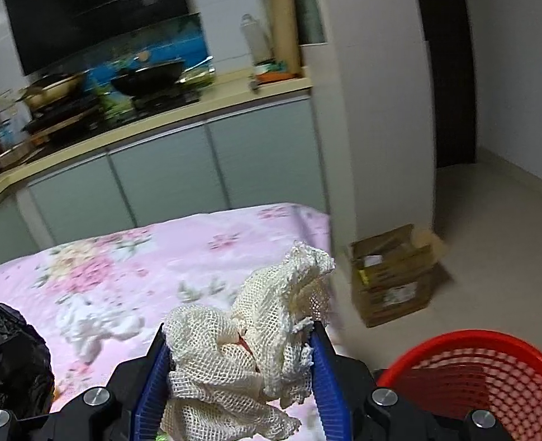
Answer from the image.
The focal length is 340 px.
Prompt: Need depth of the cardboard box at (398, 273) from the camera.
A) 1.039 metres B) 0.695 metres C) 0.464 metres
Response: A)

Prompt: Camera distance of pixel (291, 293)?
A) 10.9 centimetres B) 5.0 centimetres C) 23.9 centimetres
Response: A)

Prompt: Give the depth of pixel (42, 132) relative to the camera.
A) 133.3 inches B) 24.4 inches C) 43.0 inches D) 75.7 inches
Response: C)

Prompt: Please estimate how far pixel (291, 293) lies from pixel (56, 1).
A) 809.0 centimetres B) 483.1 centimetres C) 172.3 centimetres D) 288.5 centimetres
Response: C)

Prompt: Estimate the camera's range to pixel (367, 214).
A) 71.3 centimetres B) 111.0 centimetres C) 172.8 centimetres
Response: B)

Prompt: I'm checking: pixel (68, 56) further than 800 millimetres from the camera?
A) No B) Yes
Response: B)

